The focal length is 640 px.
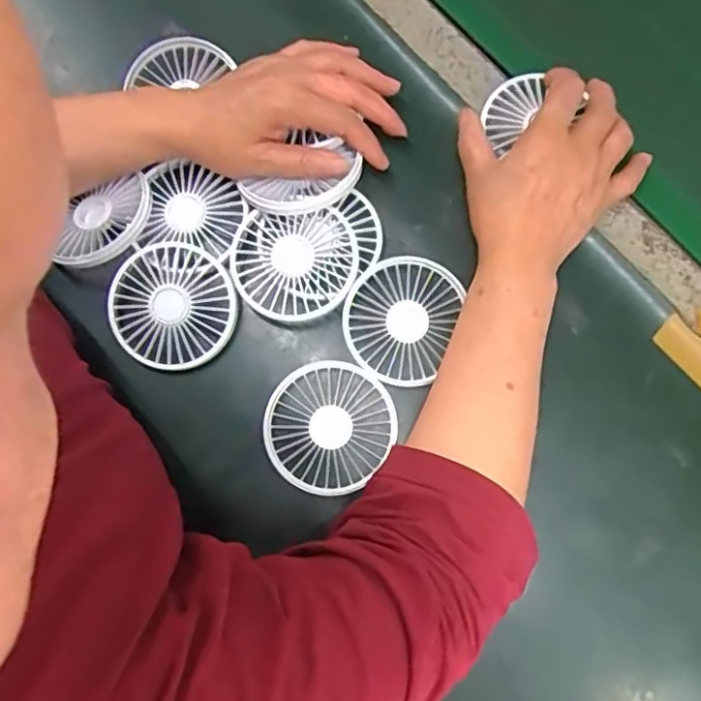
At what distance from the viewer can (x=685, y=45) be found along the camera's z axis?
49.0cm

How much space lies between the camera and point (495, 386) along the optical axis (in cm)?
39.5

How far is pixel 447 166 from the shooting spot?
18.59 inches

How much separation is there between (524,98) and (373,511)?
312mm

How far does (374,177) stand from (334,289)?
0.297 ft

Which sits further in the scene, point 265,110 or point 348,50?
point 348,50

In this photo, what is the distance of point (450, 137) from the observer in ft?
1.534

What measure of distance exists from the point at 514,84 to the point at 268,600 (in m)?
0.393

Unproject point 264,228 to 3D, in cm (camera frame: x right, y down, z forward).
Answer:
(-6.1, -8.7, 45.3)

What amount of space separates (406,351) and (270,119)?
0.590 ft

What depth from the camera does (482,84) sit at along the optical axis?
0.486m

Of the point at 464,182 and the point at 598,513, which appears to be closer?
the point at 598,513

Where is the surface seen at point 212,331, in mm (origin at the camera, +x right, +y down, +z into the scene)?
(-98, -13, 452)

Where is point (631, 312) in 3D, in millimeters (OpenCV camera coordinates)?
(194, -26, 440)

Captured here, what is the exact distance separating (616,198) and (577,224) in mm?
49

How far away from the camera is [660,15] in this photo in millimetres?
497

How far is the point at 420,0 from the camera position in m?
0.497

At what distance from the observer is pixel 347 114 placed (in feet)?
1.409

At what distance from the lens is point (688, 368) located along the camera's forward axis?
0.441 meters

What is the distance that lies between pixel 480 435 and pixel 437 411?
0.030 meters
